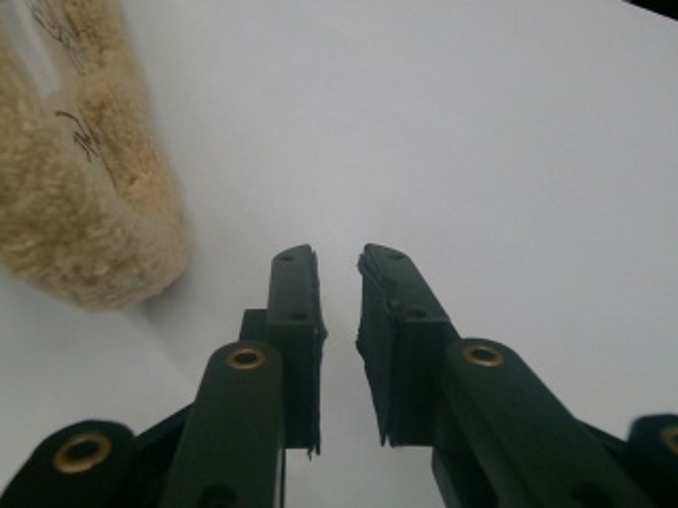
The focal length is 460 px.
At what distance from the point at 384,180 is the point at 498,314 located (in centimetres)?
8.2

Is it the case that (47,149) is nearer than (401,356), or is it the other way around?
(401,356)

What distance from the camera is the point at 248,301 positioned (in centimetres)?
18.2

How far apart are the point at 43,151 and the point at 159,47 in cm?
20.4

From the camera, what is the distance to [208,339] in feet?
0.558

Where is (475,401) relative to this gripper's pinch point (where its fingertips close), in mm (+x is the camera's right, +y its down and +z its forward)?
(19, 12, -52)

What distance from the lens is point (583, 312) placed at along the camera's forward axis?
0.202m

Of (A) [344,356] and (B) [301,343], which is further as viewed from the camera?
(A) [344,356]

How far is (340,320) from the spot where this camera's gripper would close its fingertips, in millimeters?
73

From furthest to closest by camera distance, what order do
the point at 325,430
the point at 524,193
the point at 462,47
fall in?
the point at 462,47, the point at 524,193, the point at 325,430

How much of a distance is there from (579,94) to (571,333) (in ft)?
0.566

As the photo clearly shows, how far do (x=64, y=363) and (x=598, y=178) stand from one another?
0.863ft

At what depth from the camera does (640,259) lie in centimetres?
22.3

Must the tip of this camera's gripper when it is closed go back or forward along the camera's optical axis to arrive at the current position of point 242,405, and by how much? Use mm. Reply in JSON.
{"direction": "back", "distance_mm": 53}

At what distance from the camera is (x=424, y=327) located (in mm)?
77

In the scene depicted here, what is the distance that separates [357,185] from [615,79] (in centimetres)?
20.3

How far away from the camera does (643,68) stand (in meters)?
0.321

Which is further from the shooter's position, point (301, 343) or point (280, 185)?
point (280, 185)

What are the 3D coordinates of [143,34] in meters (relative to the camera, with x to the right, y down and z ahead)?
(-0.122, -0.136, 0.275)

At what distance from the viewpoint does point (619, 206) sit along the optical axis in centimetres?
24.2

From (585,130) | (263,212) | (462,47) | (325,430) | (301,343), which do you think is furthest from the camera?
(462,47)

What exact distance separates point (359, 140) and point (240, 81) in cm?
8.0

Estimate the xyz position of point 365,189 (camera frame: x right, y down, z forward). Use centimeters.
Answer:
(1.2, -3.1, 22.5)

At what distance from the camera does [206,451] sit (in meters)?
0.051

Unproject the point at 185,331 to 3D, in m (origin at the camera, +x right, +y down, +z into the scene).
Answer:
(-0.058, 0.029, 0.170)

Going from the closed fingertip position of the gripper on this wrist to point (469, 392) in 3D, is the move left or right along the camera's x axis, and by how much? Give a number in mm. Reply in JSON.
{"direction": "right", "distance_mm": 18}

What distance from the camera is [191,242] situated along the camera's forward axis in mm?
193
